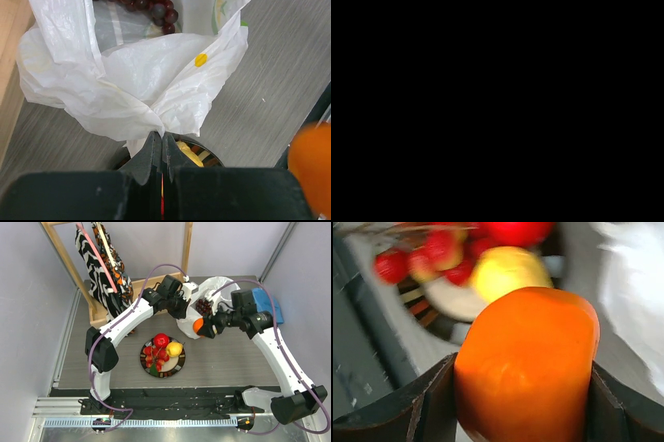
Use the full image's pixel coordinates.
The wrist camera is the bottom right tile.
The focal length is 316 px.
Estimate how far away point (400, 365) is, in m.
0.437
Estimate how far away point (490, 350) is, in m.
0.120
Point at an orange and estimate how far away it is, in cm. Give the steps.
Location: (527, 368)
Edges: (453, 369), (588, 387)
Size in the image = √((588 - 453)² + (387 - 369)²) = 136 px
Actual size ≈ 5.3 cm
Distance from the camera = focal length · actual size / size in the image = 316 · 5.3 / 136 = 12.3 cm
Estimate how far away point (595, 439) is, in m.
0.115
